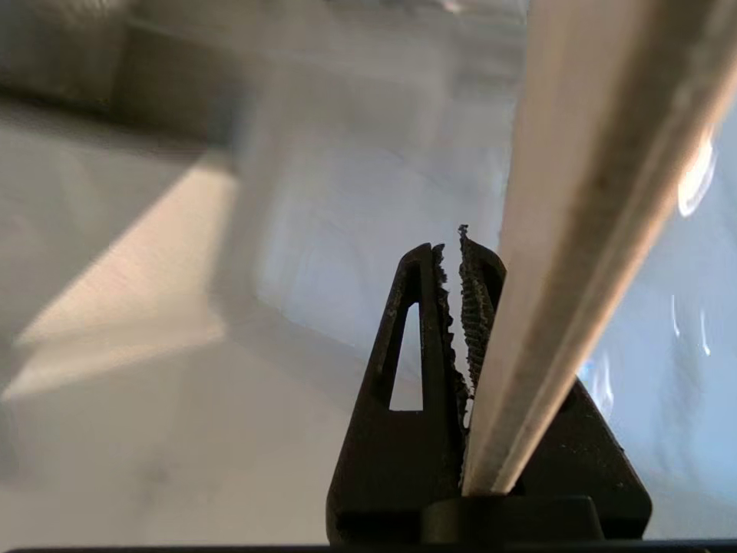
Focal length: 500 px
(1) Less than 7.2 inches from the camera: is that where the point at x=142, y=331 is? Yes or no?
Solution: No.
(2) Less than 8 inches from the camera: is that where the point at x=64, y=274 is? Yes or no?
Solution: No.
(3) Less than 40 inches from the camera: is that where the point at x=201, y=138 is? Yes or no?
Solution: Yes.
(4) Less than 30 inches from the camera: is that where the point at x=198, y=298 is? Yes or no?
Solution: Yes.
